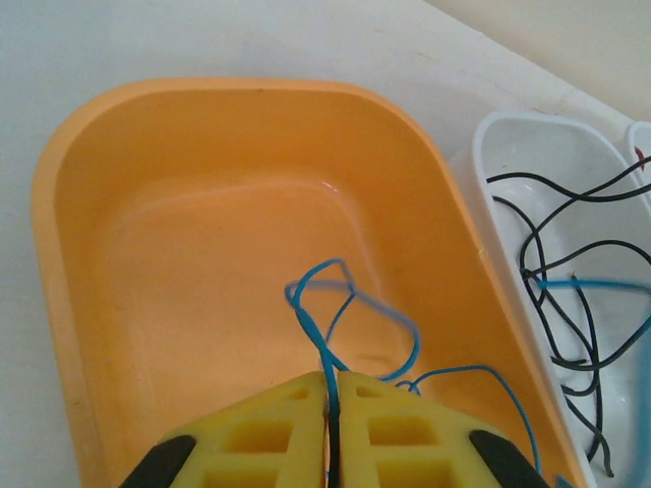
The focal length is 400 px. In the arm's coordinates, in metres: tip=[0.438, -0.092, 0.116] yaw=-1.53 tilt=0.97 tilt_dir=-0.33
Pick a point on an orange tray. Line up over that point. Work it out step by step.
Orange tray: at (190, 195)
Where the gripper would land: (232, 407)
Offset right in the picture ≈ -0.029 m
Offset up in the picture ≈ 0.091 m
Picture right, in the arm's axes = (cos(yaw), sin(yaw)) = (cos(-1.53), sin(-1.53)) = (0.041, -0.999)
Picture up, in the arm's axes = (-sin(yaw), cos(yaw)) = (0.999, 0.041)
Move = offset right × picture right + offset up × picture up = -0.029 × (0.041, -0.999) + 0.091 × (0.999, 0.041) = (0.090, 0.033) m
Goal = tip + move = (0.438, -0.092) + (0.090, 0.033) = (0.528, -0.059) m
Distance to move = √(0.090² + 0.033²) = 0.096 m
Lined up already (within 0.02 m)? 0.096 ≥ 0.02, so no
